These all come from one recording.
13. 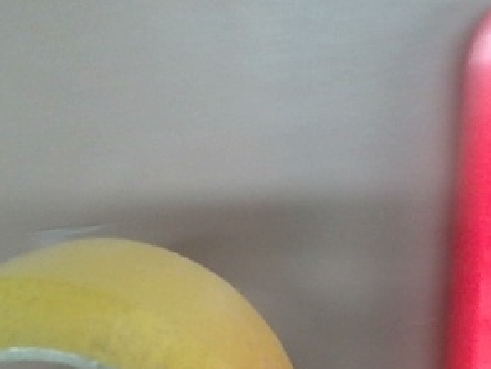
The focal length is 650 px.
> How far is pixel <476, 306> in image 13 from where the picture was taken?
The camera depth at pixel <476, 306> in image 13 is 27.7 cm.
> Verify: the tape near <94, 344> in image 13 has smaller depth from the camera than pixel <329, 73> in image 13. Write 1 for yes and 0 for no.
1
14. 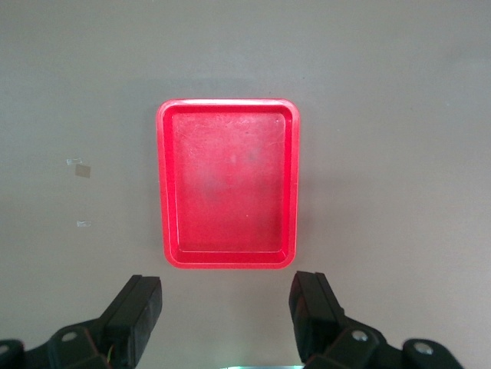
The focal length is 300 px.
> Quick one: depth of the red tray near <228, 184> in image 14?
Seen from the camera, the red tray near <228, 184> in image 14 lies at a depth of 59.8 cm.
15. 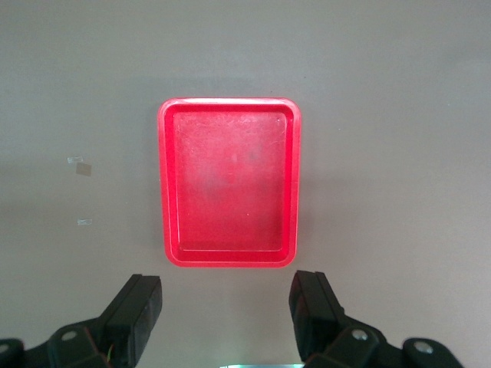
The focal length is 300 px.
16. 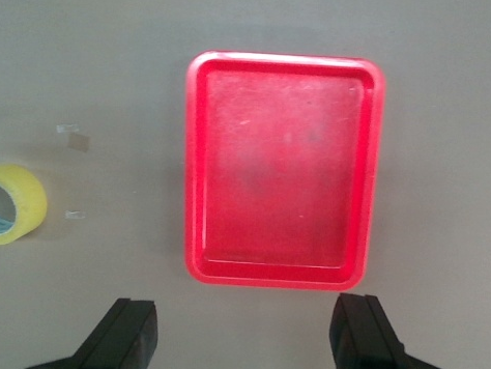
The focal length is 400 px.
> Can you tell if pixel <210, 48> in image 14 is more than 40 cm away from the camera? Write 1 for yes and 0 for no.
1
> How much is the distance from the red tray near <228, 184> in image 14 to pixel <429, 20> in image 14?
The direct distance between the red tray near <228, 184> in image 14 and pixel <429, 20> in image 14 works out to 47.7 cm.
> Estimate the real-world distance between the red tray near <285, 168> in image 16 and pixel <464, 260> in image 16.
From the red tray near <285, 168> in image 16 to pixel <464, 260> in image 16 it is 31.2 cm.
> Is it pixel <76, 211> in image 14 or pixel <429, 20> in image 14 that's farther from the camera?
Checking pixel <76, 211> in image 14 against pixel <429, 20> in image 14, the farther from the camera turns out to be pixel <76, 211> in image 14.
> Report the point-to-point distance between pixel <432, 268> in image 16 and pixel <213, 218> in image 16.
The estimated distance from pixel <213, 218> in image 16 to pixel <432, 268> in image 16 is 34.4 cm.
